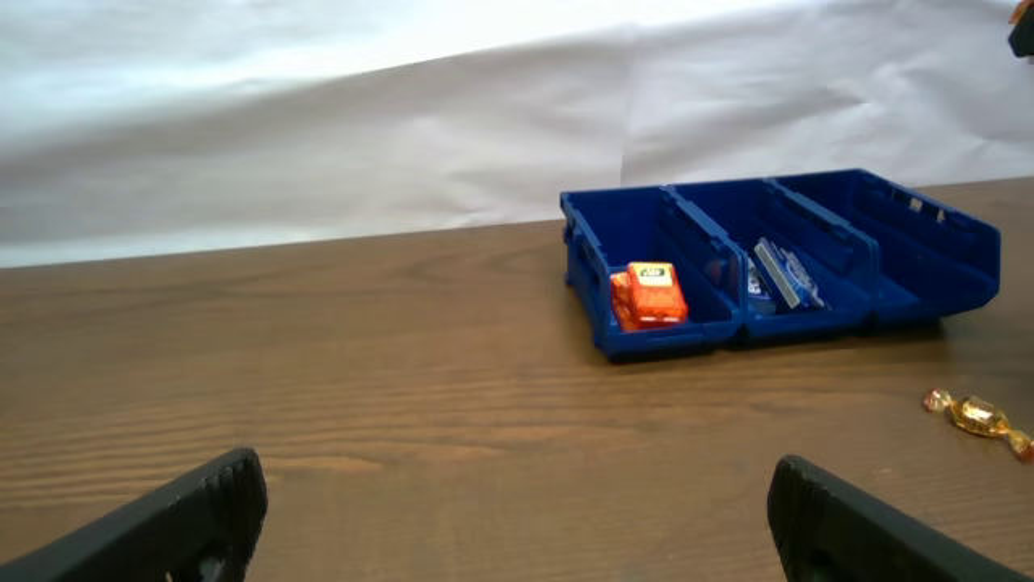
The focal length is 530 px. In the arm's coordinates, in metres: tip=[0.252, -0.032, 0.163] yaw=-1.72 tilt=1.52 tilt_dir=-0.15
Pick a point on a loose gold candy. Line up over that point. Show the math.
Loose gold candy: pixel (978, 416)
Spot straight below the gripper: below the picture
Error right in the picture ≈ 0.274 m
Error up in the picture ≈ 0.192 m
Picture right, in the arm's axes = (cos(yaw), sin(yaw)) = (cos(-1.72), sin(-1.72)) = (-0.149, -0.989)
Picture up, in the arm's axes = (-sin(yaw), cos(yaw)) = (0.989, -0.149)
Move = error right × picture right + error up × picture up = 0.274 × (-0.149, -0.989) + 0.192 × (0.989, -0.149) = (0.149, -0.300) m
New position = tip + move = (0.252, -0.032) + (0.149, -0.300) = (0.401, -0.332) m
Distance to move = √(0.149² + (-0.300)²) = 0.335 m
Lined up before the move (within 0.02 m)? 0.335 ≥ 0.02, so no
